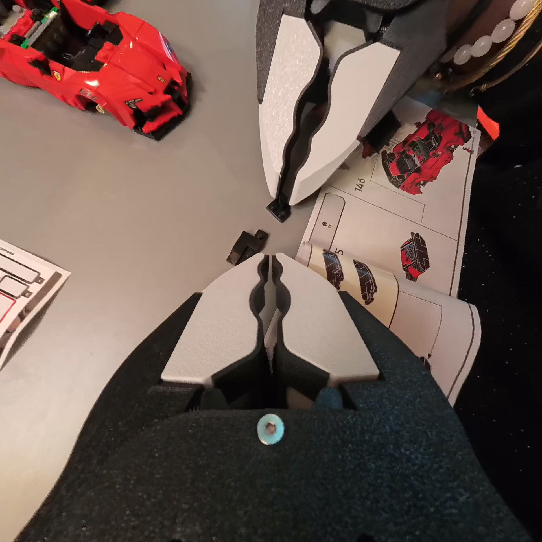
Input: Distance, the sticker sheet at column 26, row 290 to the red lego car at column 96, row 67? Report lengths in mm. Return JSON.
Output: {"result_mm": 148}
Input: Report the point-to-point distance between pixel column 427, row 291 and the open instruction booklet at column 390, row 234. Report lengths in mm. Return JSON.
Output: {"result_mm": 50}
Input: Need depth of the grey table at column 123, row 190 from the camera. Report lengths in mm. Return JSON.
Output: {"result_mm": 157}
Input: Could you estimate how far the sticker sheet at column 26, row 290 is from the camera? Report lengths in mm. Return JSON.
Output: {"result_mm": 136}
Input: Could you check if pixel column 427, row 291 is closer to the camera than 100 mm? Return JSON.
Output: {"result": false}
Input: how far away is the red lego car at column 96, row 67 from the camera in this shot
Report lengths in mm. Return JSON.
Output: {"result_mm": 148}
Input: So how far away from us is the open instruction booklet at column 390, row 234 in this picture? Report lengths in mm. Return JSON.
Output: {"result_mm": 177}
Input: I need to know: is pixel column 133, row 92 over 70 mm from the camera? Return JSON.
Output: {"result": true}
